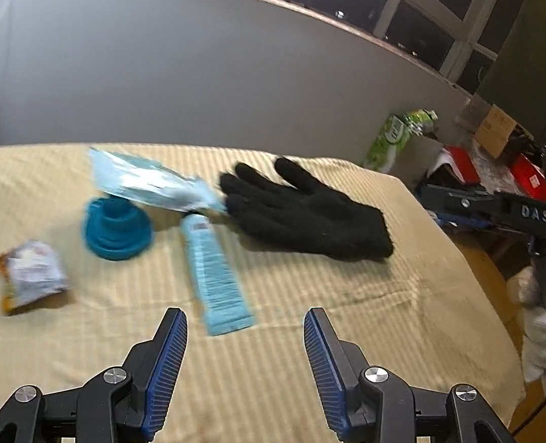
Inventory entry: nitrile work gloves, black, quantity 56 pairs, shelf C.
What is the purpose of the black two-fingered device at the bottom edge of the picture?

It is normally used to grasp and move objects.

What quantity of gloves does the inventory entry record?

56 pairs

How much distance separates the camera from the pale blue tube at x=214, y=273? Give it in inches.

9.3

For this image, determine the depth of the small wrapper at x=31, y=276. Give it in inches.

6.5

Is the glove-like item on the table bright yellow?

No, it is black.

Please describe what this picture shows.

A black gripper is positioned over a light-coloured table holding several small items, including a blue round object, a pale blue elongated item and a black cloth-like item, with a grey panel behind them.

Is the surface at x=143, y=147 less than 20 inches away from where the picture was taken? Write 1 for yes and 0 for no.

1

